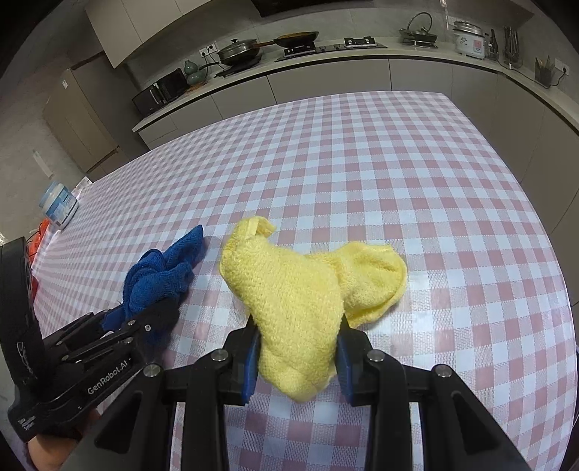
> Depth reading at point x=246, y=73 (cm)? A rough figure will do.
Around 126 centimetres
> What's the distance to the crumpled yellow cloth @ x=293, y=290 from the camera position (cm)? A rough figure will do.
Around 9 centimetres
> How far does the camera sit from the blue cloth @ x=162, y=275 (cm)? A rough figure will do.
Around 15 centimetres
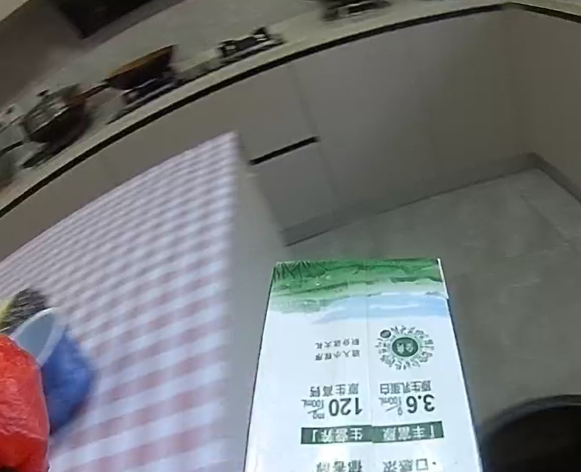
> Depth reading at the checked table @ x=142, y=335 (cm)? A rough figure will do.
Around 33 centimetres
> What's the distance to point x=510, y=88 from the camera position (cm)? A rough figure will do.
Around 174 centimetres
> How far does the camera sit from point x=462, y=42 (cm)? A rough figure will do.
Around 164 centimetres
